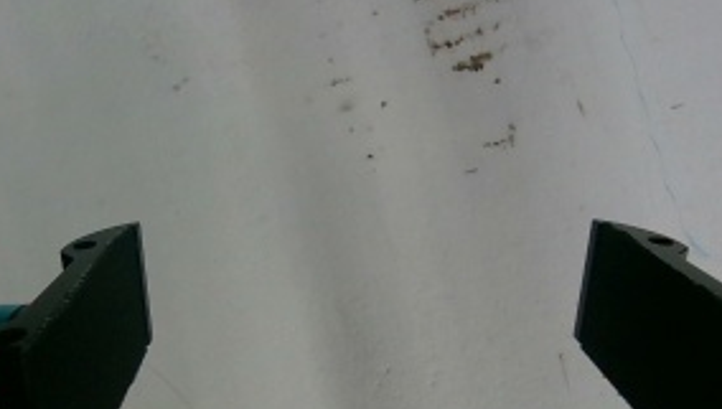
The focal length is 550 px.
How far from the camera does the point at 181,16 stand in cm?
22.0

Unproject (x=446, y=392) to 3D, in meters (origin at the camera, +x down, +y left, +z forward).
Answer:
(0.078, -0.035, 0.231)

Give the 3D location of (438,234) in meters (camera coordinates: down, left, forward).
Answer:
(0.013, -0.031, 0.230)

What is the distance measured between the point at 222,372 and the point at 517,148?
5.98 inches

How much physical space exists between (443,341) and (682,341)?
0.152 meters

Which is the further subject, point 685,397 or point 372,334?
point 372,334

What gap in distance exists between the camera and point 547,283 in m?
0.235

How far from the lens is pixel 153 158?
8.62 inches

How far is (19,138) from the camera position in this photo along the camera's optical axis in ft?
0.700

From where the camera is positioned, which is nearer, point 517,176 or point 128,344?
point 128,344

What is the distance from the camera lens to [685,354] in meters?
0.083

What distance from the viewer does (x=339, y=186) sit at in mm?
226

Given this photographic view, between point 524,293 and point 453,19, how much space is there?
4.56 inches

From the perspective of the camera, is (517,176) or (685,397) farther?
(517,176)

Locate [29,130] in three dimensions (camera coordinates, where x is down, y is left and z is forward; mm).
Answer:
(-30, 136, 214)

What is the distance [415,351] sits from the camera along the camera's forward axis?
23.0 cm

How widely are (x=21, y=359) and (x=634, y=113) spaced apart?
0.786 ft

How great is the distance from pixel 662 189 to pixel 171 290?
0.206 metres

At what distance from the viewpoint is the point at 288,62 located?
22.4cm

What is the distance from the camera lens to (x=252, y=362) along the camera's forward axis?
0.223m

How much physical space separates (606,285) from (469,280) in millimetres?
129
